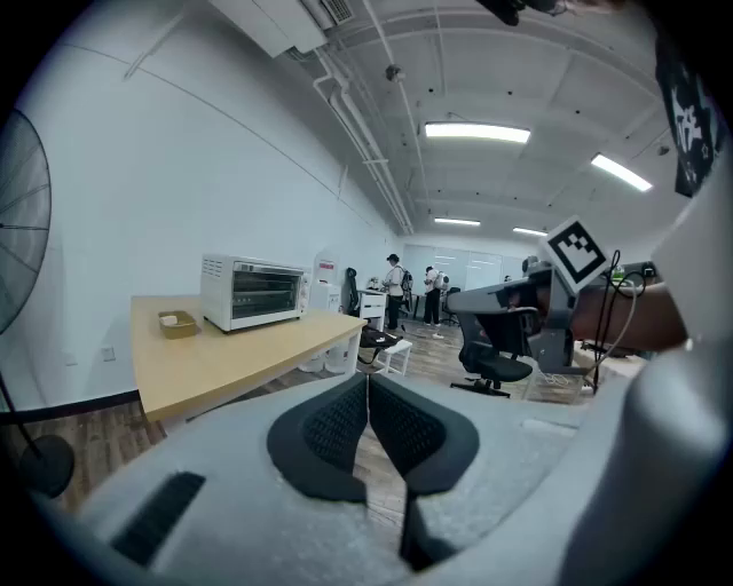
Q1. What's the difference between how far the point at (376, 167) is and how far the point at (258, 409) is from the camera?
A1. Roughly 92.8 inches.

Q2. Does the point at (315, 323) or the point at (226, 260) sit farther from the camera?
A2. The point at (315, 323).

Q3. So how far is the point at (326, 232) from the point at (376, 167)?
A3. Roughly 53.6 inches.

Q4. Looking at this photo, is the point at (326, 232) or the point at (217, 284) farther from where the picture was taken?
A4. The point at (326, 232).

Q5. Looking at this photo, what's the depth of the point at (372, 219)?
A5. Roughly 142.8 inches.

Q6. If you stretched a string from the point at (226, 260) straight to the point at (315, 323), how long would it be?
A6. Roughly 19.6 inches.

